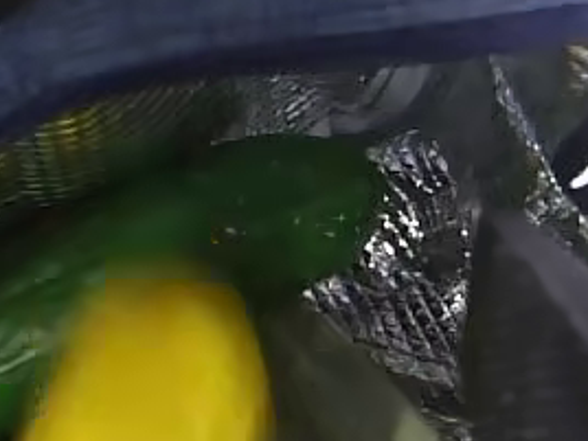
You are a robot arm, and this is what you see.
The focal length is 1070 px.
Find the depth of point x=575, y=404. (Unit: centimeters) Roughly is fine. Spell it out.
Ten centimetres
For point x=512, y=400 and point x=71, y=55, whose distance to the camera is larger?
Point x=71, y=55
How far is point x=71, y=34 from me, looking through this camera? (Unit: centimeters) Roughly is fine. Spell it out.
Fifteen centimetres
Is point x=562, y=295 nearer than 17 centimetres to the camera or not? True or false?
True
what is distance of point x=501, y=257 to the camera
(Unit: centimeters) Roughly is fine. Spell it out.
Eleven centimetres
